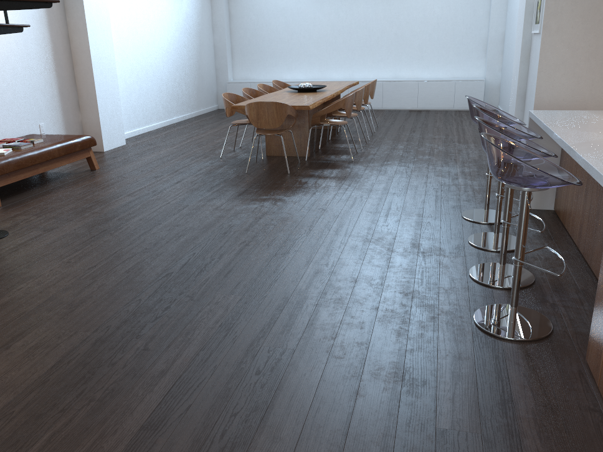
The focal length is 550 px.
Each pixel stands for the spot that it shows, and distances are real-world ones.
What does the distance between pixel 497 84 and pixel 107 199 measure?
28.5 ft

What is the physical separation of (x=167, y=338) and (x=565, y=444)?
191 centimetres

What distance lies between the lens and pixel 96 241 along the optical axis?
14.4 feet

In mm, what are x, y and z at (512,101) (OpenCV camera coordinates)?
(2609, -1538, 6861)

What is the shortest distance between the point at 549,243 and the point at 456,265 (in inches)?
34.4

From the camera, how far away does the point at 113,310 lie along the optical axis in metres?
3.24

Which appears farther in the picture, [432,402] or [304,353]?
[304,353]

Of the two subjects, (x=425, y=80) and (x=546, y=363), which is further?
(x=425, y=80)

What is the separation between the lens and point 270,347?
2805mm

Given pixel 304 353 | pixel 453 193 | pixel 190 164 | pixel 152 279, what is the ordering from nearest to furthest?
1. pixel 304 353
2. pixel 152 279
3. pixel 453 193
4. pixel 190 164

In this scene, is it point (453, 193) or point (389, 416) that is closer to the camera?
point (389, 416)

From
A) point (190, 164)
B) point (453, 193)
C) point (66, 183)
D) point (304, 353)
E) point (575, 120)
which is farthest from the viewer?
point (190, 164)

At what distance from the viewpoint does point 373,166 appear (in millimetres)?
6706

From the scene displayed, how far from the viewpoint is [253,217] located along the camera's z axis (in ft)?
16.0

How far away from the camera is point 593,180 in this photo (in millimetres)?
3698

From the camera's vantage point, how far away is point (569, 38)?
18.4 feet

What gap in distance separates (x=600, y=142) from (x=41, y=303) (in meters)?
3.47

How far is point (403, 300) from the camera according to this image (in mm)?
3276

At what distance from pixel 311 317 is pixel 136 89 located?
7.50m

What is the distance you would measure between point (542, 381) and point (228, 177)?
4488mm

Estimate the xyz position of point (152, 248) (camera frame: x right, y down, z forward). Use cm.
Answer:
(-114, 17, 420)

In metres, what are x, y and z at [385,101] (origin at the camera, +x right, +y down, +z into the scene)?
(1.80, -2.65, 11.81)

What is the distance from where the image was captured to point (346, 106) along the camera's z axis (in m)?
6.85
